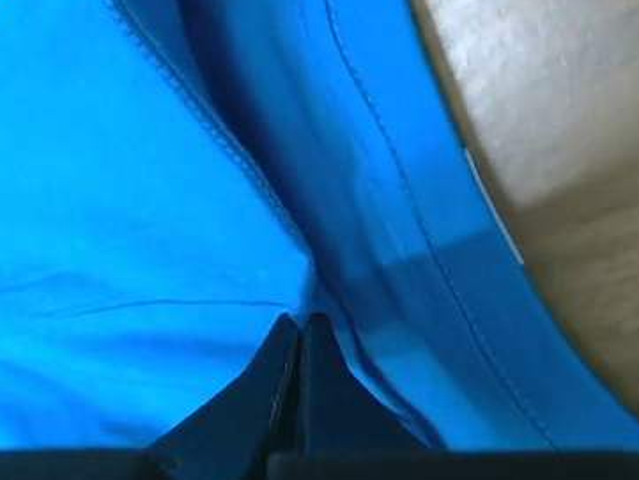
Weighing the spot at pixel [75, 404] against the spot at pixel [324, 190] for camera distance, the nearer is the spot at pixel [324, 190].
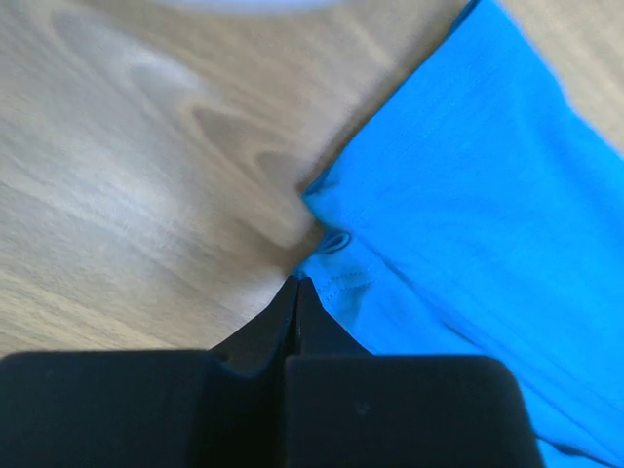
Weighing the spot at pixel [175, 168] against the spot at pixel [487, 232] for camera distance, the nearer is the spot at pixel [175, 168].
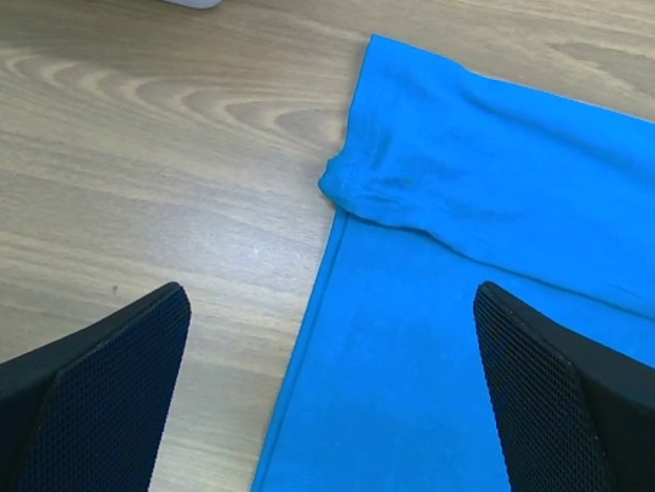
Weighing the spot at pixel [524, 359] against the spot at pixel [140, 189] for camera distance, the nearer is the spot at pixel [524, 359].
